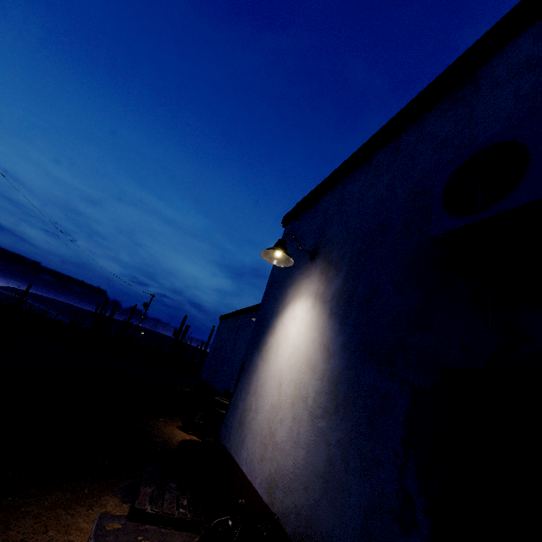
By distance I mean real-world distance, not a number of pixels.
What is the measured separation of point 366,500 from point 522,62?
3.23 meters

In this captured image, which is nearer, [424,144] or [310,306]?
[424,144]

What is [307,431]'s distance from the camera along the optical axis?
2.44 m

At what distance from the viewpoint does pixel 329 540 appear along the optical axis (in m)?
1.80

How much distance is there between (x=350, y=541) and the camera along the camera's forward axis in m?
1.67

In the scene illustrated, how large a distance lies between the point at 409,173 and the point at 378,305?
1.37 meters

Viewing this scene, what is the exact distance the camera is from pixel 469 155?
59.7 inches

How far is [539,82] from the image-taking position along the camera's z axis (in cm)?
180

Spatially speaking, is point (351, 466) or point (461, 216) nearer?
point (461, 216)

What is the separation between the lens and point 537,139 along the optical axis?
121cm

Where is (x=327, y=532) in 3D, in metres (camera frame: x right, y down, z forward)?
(0.38, 1.78, 1.84)

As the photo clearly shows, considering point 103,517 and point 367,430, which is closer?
point 367,430

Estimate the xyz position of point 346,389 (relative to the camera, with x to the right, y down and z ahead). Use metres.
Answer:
(0.62, 0.98, 2.22)

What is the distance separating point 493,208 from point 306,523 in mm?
2443

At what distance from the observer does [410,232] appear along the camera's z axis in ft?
7.57

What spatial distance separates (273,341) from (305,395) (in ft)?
4.19

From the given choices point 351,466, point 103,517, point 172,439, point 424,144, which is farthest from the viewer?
point 172,439

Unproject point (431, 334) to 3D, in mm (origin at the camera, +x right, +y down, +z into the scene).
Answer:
(1037, 408, 1752)

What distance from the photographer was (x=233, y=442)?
3730mm

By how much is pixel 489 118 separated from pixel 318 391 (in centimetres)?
262

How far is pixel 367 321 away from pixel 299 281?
170 cm

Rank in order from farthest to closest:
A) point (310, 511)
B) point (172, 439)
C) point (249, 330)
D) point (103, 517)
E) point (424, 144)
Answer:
1. point (249, 330)
2. point (172, 439)
3. point (103, 517)
4. point (424, 144)
5. point (310, 511)

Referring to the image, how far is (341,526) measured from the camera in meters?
1.76
